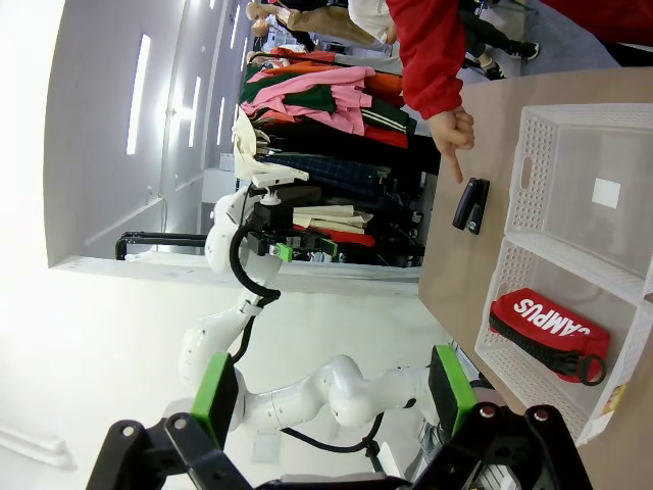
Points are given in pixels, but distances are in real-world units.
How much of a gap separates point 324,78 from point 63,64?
5.006 ft

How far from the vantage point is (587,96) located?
1.419ft

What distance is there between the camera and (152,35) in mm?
2821

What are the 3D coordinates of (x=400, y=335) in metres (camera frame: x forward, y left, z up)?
(2.144, -0.432, -0.513)

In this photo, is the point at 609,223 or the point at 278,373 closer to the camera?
the point at 609,223

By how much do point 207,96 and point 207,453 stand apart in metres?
6.165

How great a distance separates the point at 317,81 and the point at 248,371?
161.4 cm

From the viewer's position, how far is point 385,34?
2040 millimetres

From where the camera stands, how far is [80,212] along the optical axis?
2.050 meters

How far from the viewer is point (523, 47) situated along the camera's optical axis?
158.6 cm

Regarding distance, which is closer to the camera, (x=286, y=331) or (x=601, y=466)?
(x=601, y=466)

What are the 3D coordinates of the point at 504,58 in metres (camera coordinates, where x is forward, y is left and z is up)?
(1.856, -1.069, 1.157)

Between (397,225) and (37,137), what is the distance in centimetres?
286.2

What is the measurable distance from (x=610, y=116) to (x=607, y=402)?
35.9 cm

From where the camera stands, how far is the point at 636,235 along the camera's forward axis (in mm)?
357

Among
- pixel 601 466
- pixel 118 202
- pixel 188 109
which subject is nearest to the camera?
pixel 601 466

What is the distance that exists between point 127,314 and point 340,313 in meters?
1.161

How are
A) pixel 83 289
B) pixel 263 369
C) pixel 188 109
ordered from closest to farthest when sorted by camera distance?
pixel 83 289 → pixel 263 369 → pixel 188 109

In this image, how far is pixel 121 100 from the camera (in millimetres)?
2499

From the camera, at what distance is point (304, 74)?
68.45 inches

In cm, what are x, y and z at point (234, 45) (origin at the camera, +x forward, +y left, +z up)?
(589.1, 171.6, 372.3)

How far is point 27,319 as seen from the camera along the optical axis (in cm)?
163.9

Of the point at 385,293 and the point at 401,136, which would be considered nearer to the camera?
the point at 401,136
